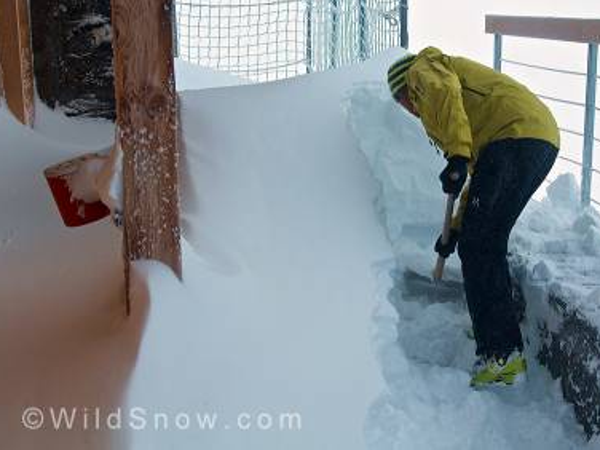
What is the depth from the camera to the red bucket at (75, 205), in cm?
280.7
